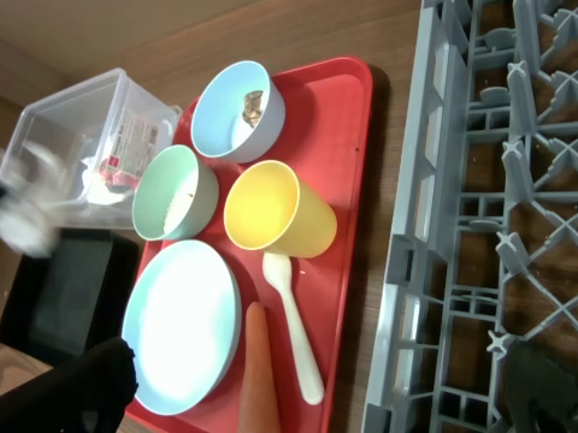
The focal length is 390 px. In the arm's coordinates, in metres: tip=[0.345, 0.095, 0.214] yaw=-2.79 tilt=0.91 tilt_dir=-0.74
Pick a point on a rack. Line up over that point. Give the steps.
Rack: at (562, 181)
Spot straight below the gripper: (476, 359)
Offset right in the image ≈ 0.073 m
Offset up in the image ≈ 0.118 m
Image right, in the arm's axes = (cos(yaw), sin(yaw)) = (cos(-2.79), sin(-2.79)) = (-0.939, -0.344)
Image up, in the arm's axes = (-sin(yaw), cos(yaw)) = (0.344, -0.939)
Move = offset right × image right + offset up × image up = 0.073 × (-0.939, -0.344) + 0.118 × (0.344, -0.939) = (-0.028, -0.136) m
Goal = tip + move = (0.345, 0.095) + (-0.028, -0.136) = (0.317, -0.041) m
Distance to move = √((-0.028)² + (-0.136)²) = 0.139 m
Already lined up (within 0.02 m)? 0.139 ≥ 0.02, so no
